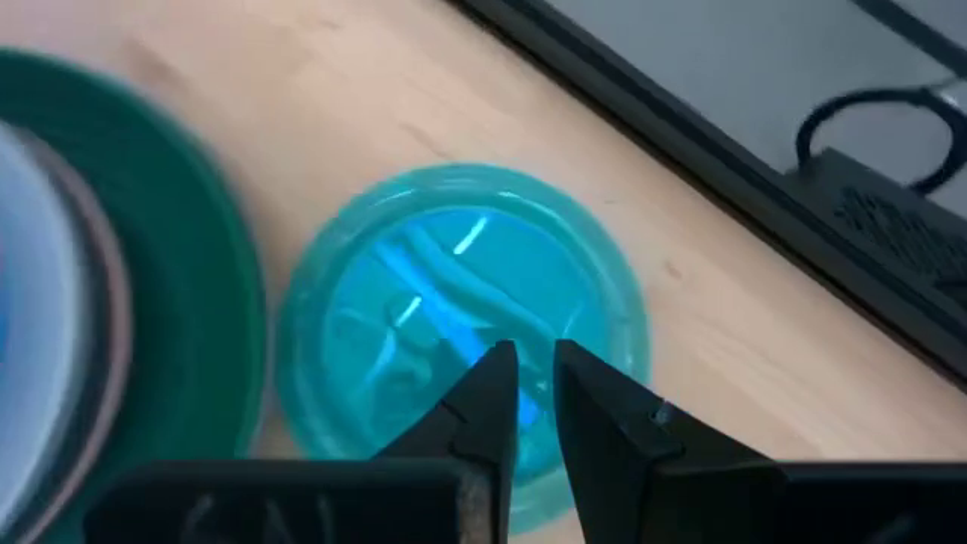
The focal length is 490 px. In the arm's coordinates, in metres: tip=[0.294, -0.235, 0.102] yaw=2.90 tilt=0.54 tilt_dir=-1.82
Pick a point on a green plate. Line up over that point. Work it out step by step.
Green plate: at (192, 399)
Going straight down, the gripper lands at: (510, 364)
Offset right in the picture: about -0.115 m
Offset up in the picture: about -0.013 m
Picture right, in the arm's axes = (cos(yaw), sin(yaw)) = (cos(2.90), sin(2.90)) = (-0.971, 0.239)
Picture up, in the arm's axes = (-sin(yaw), cos(yaw)) = (-0.239, -0.971)
Move = offset right * picture right + offset up * picture up = -0.115 * (-0.971, 0.239) + (-0.013) * (-0.239, -0.971) = (0.115, -0.015) m
Target = tip + move = (0.294, -0.235) + (0.115, -0.015) = (0.409, -0.250) m
Length of the move = sqrt(0.115^2 + (-0.015)^2) = 0.116 m
Already lined up (within 0.02 m)? 0.116 >= 0.02, so no
